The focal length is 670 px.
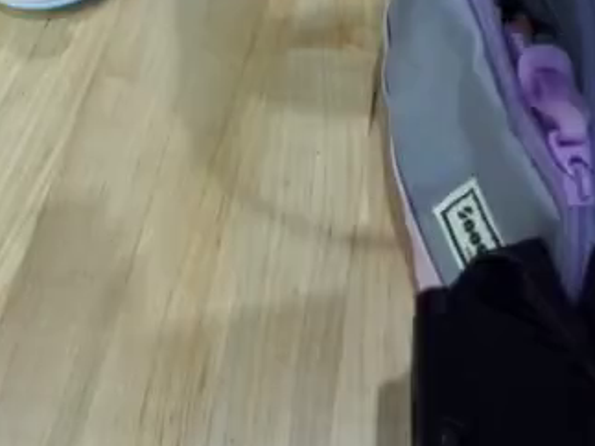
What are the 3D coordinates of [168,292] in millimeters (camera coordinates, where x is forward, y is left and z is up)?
(285, 51, -28)

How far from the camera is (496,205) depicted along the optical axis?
0.206 metres

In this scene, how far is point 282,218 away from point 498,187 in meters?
0.114

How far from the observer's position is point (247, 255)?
0.289m

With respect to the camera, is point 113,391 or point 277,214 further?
point 277,214

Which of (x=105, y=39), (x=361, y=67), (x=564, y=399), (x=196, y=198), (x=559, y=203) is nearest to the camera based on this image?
(x=564, y=399)

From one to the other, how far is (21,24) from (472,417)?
33.0 cm

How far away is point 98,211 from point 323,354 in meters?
0.118

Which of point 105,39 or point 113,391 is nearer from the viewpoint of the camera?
point 113,391

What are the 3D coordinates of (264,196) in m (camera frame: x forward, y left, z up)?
(0.301, 0.014, 0.012)

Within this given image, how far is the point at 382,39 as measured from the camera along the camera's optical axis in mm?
335

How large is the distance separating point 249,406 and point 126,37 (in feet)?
0.649

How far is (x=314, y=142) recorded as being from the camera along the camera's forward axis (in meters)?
0.311

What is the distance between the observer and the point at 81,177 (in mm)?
315

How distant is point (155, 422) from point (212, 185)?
0.102m

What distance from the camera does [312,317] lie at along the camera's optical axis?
0.273 meters

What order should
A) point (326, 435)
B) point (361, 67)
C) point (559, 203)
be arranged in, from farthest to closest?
1. point (361, 67)
2. point (326, 435)
3. point (559, 203)

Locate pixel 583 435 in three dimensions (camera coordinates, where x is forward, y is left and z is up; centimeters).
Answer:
(10.5, -4.6, -3.5)

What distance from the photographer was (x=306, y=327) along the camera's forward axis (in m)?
0.271

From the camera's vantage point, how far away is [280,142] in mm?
313

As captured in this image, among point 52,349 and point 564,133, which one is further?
point 52,349

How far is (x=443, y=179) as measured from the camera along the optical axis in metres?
0.225

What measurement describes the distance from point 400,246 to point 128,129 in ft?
0.456
